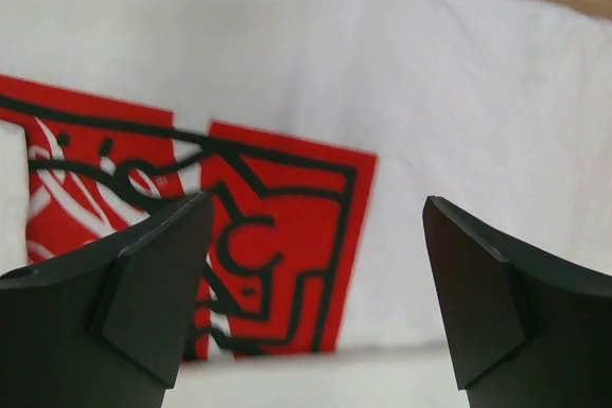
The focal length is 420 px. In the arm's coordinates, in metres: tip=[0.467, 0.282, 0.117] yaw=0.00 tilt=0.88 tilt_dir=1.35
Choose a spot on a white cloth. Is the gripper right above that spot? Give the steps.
White cloth: pixel (4, 149)
Going straight down, the gripper lands at: (278, 185)
Gap right in the picture ≈ -0.129 m
Gap up in the picture ≈ 0.020 m
Picture right, in the arm's axes = (cos(yaw), sin(yaw)) = (cos(0.00), sin(0.00)) = (1.000, 0.000)
Picture up, in the arm's axes = (-sin(yaw), cos(yaw)) = (0.000, 1.000)
Move = gap right × picture right + gap up × picture up = -0.129 × (1.000, 0.000) + 0.020 × (0.000, 1.000) = (-0.129, 0.020) m
Target = tip + move = (0.467, 0.282) + (-0.129, 0.020) = (0.338, 0.302) m
Length of the move = √((-0.129)² + 0.020²) = 0.131 m
Lined up (within 0.02 m)? 0.131 ≥ 0.02, so no
